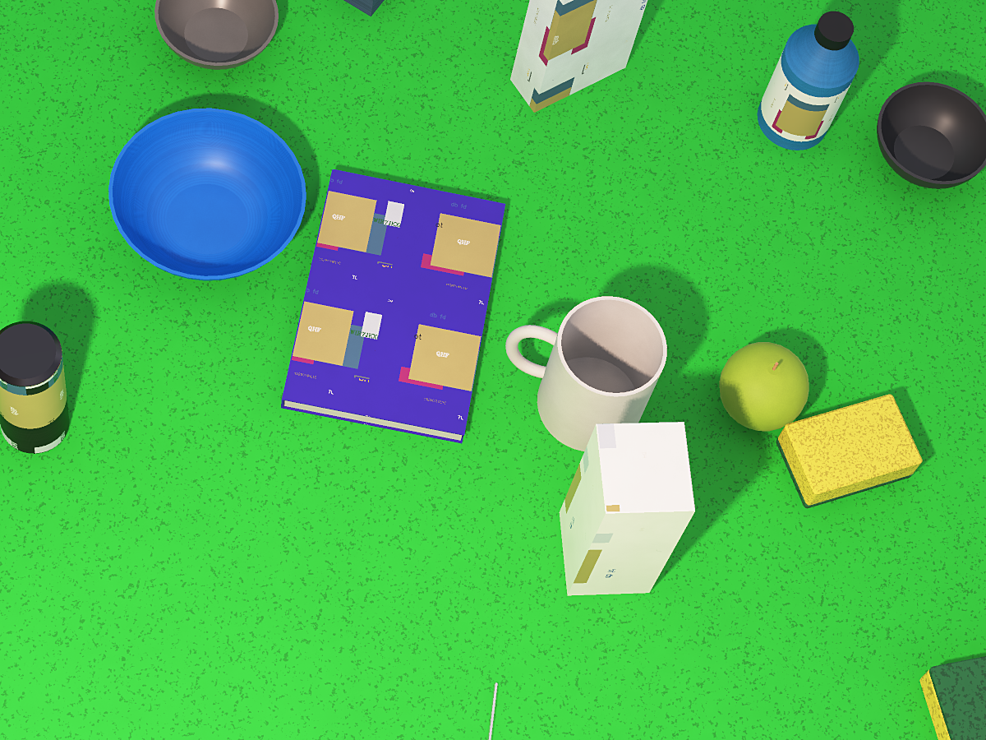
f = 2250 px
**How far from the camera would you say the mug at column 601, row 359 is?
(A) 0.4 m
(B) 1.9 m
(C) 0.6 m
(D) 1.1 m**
B

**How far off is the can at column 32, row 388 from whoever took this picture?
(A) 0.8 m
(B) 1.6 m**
B

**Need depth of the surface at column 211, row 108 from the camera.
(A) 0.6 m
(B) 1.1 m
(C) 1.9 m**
C

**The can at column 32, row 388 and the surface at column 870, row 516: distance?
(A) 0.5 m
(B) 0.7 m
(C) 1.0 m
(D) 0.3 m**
B

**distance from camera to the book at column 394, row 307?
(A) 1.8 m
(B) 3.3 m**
A

